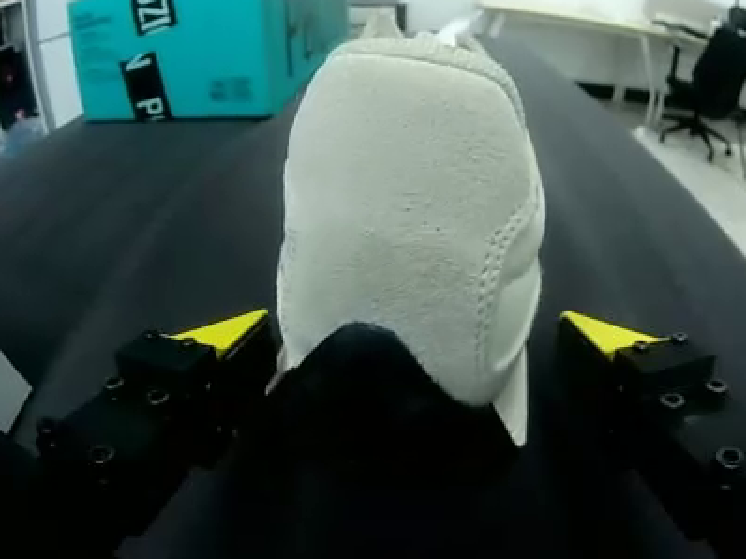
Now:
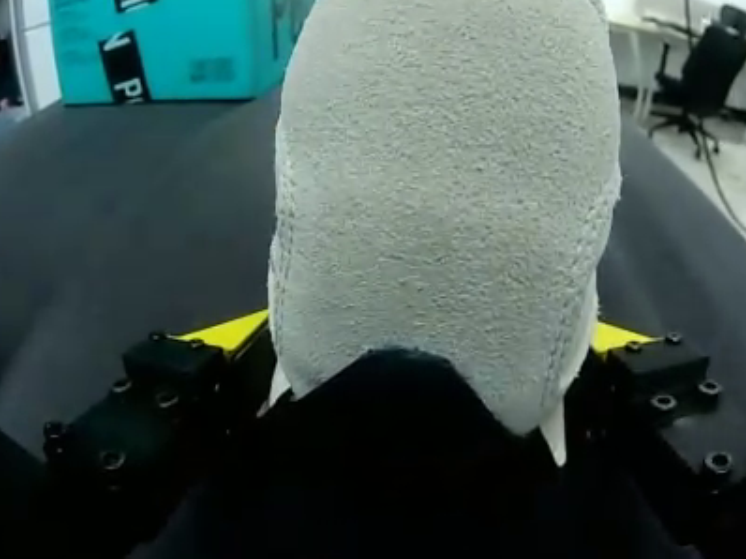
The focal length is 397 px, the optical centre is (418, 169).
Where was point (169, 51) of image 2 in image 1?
[189, 71]
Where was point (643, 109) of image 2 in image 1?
[655, 112]
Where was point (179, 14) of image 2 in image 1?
[197, 36]
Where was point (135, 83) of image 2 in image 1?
[157, 101]
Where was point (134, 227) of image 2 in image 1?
[164, 238]
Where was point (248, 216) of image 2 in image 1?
[269, 227]
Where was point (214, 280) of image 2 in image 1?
[240, 284]
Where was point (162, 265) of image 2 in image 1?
[192, 271]
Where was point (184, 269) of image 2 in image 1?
[213, 274]
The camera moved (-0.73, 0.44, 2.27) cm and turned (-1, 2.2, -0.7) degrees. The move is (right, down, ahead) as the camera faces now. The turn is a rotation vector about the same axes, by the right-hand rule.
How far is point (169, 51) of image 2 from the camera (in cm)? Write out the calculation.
In image 1: (189, 71)
Lens distortion: too large to triangulate
Depth ~ 31.1 cm
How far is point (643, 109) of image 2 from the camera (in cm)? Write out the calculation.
In image 1: (655, 112)
Lens distortion: too large to triangulate
Depth ~ 267.4 cm
